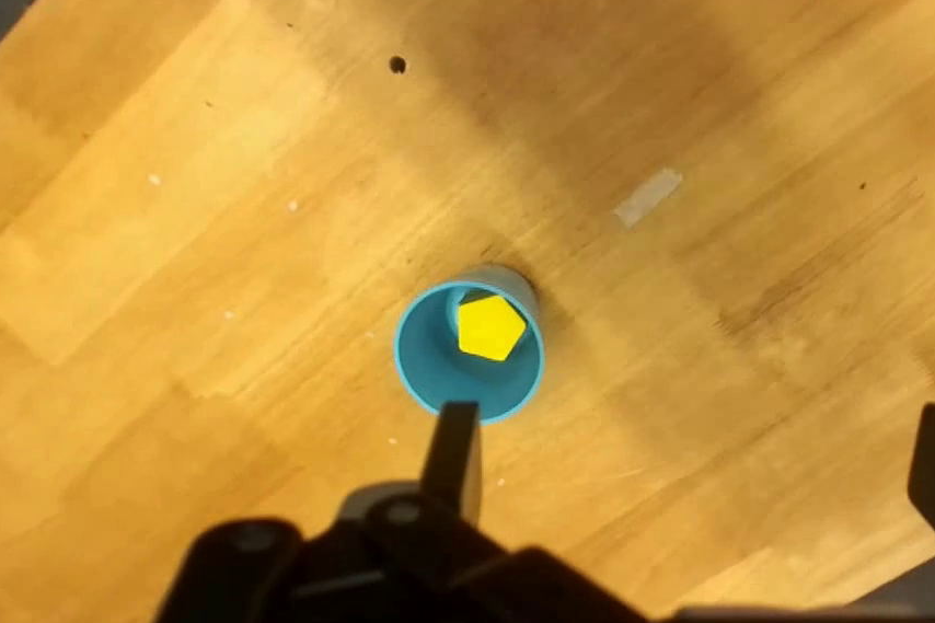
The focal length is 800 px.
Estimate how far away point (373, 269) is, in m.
0.485
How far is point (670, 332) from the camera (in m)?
0.486
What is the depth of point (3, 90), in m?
0.468
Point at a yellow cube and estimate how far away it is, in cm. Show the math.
Pixel: (491, 329)
Edge pixels: (457, 327), (527, 327)
Apparent size = 527 - 457 = 70 px
Physical size ~ 4.0 cm
Depth = focal length * physical size / apparent size = 800 * 4.0 / 70 = 45.7 cm
